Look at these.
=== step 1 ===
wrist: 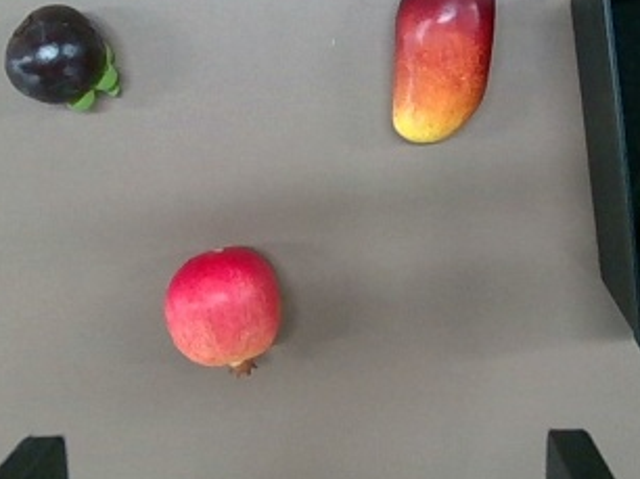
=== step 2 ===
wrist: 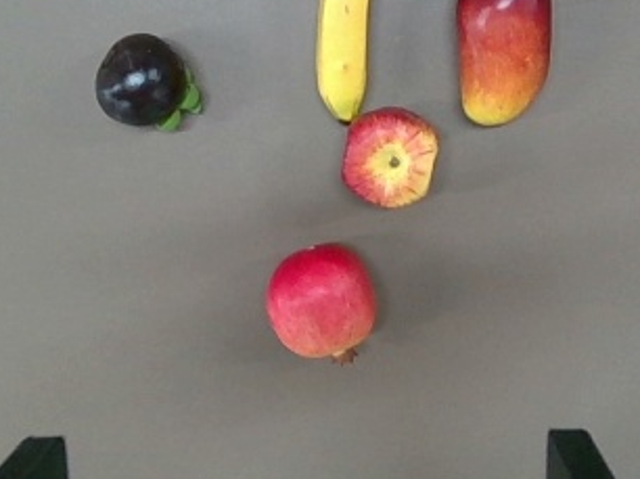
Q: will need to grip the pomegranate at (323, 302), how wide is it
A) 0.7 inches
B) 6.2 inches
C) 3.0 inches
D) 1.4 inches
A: C
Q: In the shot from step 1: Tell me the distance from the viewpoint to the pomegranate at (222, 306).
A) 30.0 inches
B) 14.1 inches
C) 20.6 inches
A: C
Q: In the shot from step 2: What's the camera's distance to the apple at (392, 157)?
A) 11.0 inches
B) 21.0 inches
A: B
